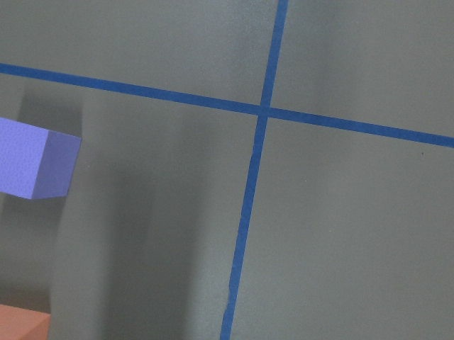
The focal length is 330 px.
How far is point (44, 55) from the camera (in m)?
0.335
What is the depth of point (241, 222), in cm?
33.0
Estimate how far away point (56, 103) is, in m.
0.334
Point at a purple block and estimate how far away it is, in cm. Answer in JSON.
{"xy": [38, 156], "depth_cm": 27.2}
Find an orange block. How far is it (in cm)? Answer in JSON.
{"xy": [21, 324], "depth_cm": 30.2}
